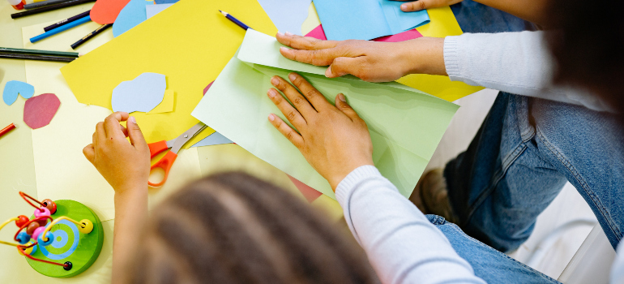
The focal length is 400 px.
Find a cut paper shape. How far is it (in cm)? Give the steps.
Pixel: (374, 102)
Edge pixels: (209, 90), (438, 139)
Size in pixels = √((438 - 209)² + (139 - 90)²) = 234 px
Real size ≈ 28.6 cm
Depth = focal length · real size / size in pixels = 400 · 28.6 / 234 = 48.9 cm
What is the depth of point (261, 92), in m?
0.51
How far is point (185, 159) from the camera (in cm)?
49.8
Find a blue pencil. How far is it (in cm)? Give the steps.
Pixel: (61, 28)
Edge pixels: (30, 40), (90, 17)
Size in pixels = √((90 - 30)² + (40 - 17)²) = 64 px
Real size ≈ 8.6 cm
Depth = focal length · real size / size in pixels = 400 · 8.6 / 64 = 53.8 cm
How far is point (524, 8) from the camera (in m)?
0.52
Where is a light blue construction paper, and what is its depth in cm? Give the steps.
Pixel: (139, 93)
Edge pixels: (111, 104), (166, 82)
Size in pixels = √((166 - 111)² + (104 - 82)²) = 59 px
Real size ≈ 7.5 cm
Depth = focal length · real size / size in pixels = 400 · 7.5 / 59 = 50.8 cm
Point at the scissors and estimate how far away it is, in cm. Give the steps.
Pixel: (173, 152)
Edge pixels: (147, 183), (198, 122)
Size in pixels = √((198 - 147)² + (183 - 122)²) = 80 px
Real size ≈ 9.7 cm
Depth = focal length · real size / size in pixels = 400 · 9.7 / 80 = 48.5 cm
